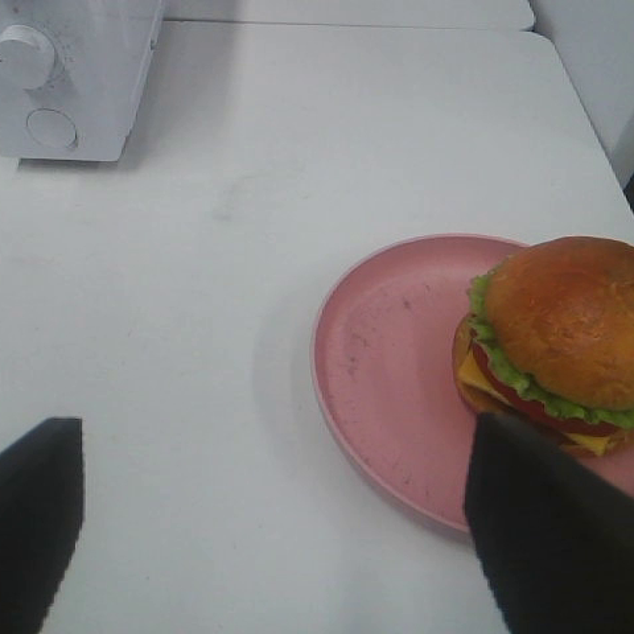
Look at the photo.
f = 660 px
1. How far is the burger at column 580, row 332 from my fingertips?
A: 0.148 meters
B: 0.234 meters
B
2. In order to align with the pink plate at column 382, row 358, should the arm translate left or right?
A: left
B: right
B
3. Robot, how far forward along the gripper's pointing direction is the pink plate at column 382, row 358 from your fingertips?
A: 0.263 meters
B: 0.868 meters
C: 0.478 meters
A
